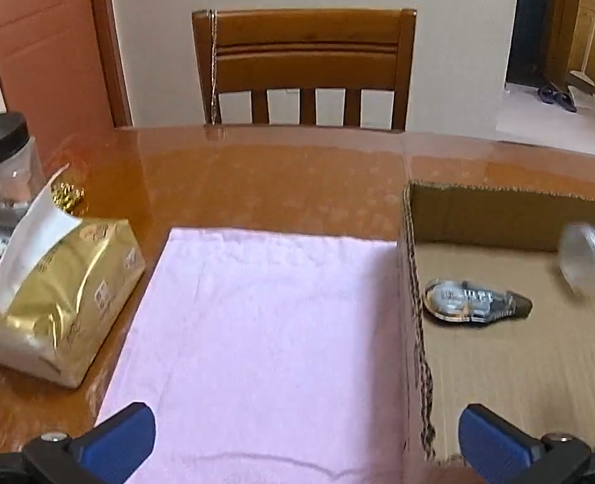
Give the depth of the glossy brown desk at pixel column 275, row 176 relative to the camera. In cm, please. -> 51.6 centimetres
what's the real distance the glossy brown desk at pixel column 275, row 176 to the pink cloth at pixel column 262, row 327
In cm, please. -> 22.1 centimetres
How much farther from the camera is the spot at pixel column 441, row 66 than the spot at pixel column 289, row 148 (cm)? -> 134.8 centimetres
How much farther off is the spot at pixel column 434, row 56 than the spot at pixel column 409, row 172 (cm)? -> 136.9 centimetres
How much is the distance from the spot at pixel column 289, row 148 to the spot at pixel column 409, row 172 (cm)? -> 15.0 centimetres
Camera-to-pink cloth at pixel column 262, row 327 range (cm)? -> 34.1 centimetres
what is distance of the spot at pixel column 361, row 25 to the camera
In cm, please. -> 75.0 centimetres
